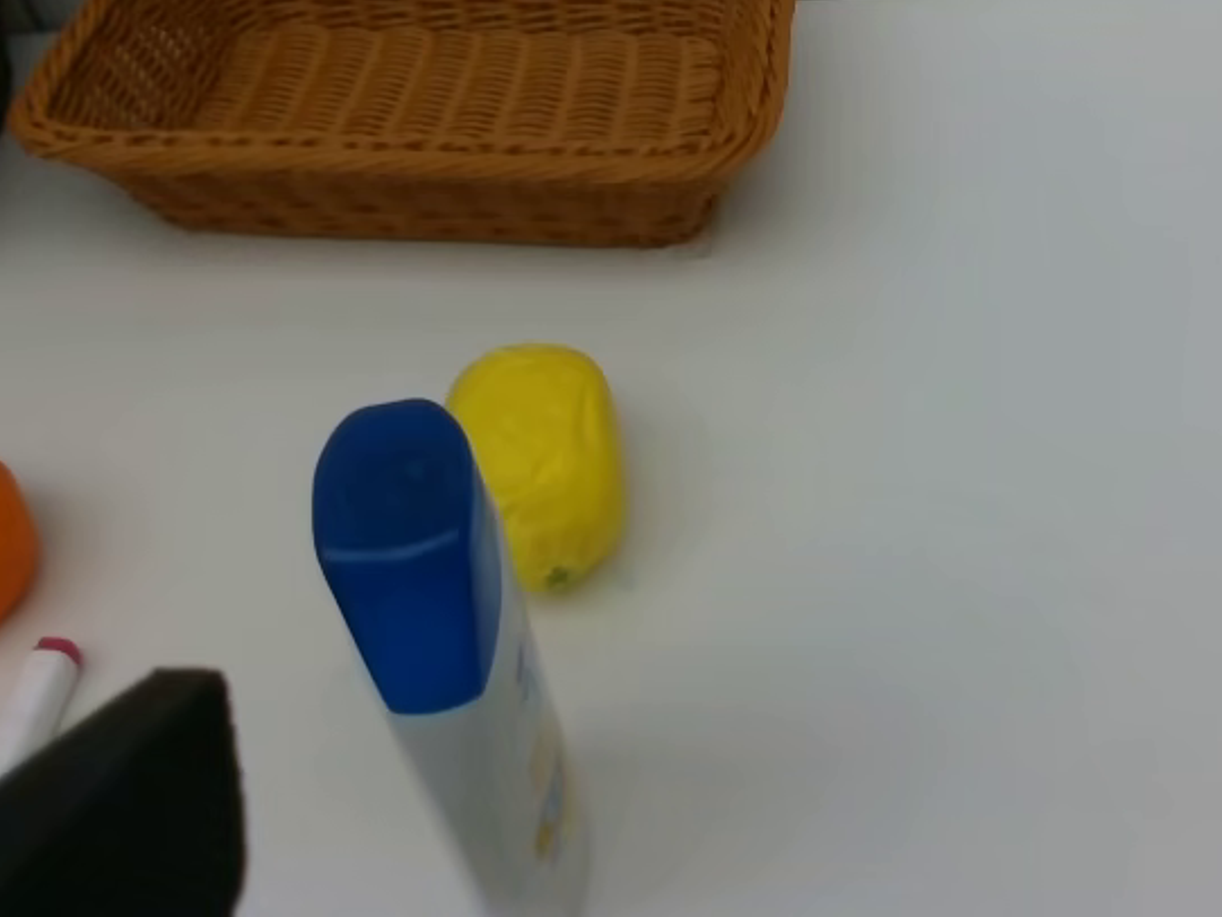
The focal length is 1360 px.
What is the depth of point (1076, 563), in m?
0.44
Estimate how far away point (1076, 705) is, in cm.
40.7
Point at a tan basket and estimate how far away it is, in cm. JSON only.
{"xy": [407, 64], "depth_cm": 64.9}
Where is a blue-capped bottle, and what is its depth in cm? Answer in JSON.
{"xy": [407, 527], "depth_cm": 24.8}
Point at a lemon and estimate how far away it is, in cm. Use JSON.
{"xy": [534, 407], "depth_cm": 42.6}
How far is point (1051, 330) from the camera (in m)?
0.51
